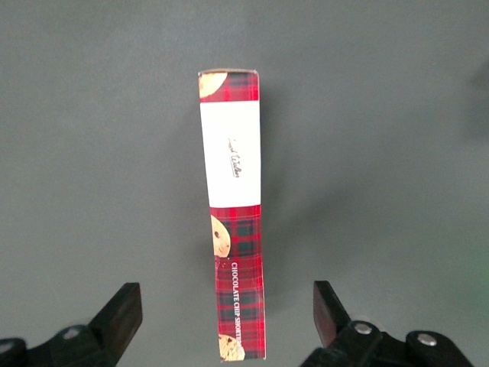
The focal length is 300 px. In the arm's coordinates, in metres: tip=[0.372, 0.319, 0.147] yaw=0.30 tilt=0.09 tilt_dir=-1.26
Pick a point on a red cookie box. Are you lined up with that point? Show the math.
Red cookie box: at (233, 206)
Where the gripper would land: (230, 235)
Gap right in the picture ≈ 0.003 m
Gap up in the picture ≈ 0.022 m
Picture right, in the arm's axes = (cos(yaw), sin(yaw)) = (cos(0.30), sin(0.30)) = (0.955, 0.296)
Picture up, in the arm's axes = (-sin(yaw), cos(yaw)) = (-0.296, 0.955)
Move = gap right · picture right + gap up · picture up = 0.003 · (0.955, 0.296) + 0.022 · (-0.296, 0.955) = (-0.004, 0.022) m
New position = tip + move = (0.372, 0.319) + (-0.004, 0.022) = (0.368, 0.341) m
Distance to move = √((-0.004)² + 0.022²) = 0.022 m
Lined up (within 0.02 m)? 0.022 ≥ 0.02, so no
